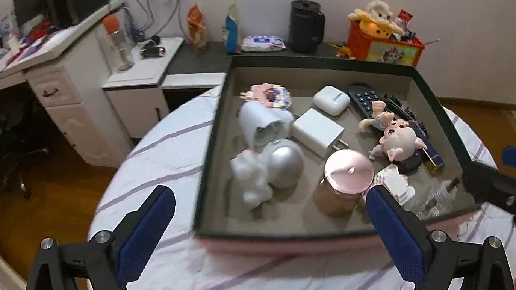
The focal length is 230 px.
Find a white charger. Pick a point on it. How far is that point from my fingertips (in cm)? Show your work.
Where the fingertips would meet: pixel (267, 180), depth ≈ 13.1 cm
White charger: pixel (317, 133), depth ≈ 25.1 cm
Ahead = object depth − fingertip depth = 25.1 − 13.1 = 12.0 cm
Right of the fingertips ≈ 5.5 cm
Down from the fingertips ≈ -2.1 cm
Distance = √(ahead² + right² + down²) = √(12.0² + 5.5² + (-2.1)²) = 13.4 cm
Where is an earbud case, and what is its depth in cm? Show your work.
Pixel: (330, 99)
Edge pixels: (317, 92), (345, 109)
Size in the image = √((345 − 317)² + (109 − 92)²) = 33 px
Real size ≈ 4.4 cm
Distance = focal length × real size ÷ size in the image = 230 × 4.4 ÷ 33 = 30.7 cm
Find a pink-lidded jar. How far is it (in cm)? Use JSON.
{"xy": [347, 174], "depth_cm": 18.0}
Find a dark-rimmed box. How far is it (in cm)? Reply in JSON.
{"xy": [214, 144], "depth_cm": 22.1}
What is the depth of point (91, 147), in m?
0.899
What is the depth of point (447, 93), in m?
1.352
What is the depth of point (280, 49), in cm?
103.2
